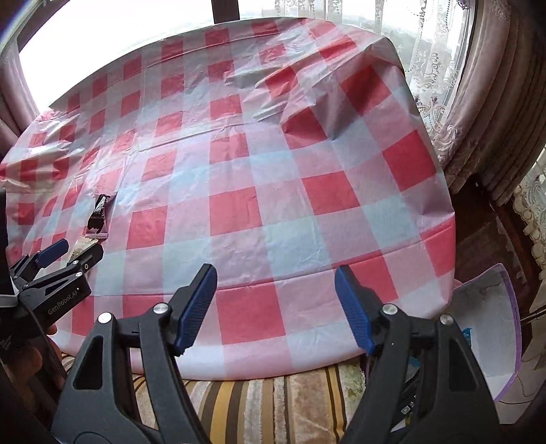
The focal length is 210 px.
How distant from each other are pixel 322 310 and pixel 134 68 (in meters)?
0.615

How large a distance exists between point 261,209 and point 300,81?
0.704 ft

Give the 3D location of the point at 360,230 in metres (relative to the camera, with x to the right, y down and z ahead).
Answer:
(0.089, 0.019, 0.211)

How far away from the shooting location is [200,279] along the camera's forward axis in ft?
0.320

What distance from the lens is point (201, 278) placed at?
0.099m

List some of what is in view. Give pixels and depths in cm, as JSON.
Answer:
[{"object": "chocolate packet", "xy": [99, 217], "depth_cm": 21.3}]

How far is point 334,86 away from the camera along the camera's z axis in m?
0.240

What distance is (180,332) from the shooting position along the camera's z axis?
0.065 meters

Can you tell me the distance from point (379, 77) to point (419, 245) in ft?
0.698

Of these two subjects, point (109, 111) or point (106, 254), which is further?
point (109, 111)

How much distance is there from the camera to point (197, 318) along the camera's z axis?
82 millimetres

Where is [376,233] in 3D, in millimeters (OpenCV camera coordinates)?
(107, 23, 207)

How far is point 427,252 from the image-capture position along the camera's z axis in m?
0.186

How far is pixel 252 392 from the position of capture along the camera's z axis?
116 mm

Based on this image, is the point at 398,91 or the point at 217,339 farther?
the point at 398,91

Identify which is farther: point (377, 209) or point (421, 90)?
point (421, 90)

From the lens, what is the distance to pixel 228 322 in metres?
0.165

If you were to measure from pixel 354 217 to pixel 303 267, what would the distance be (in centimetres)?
8.1
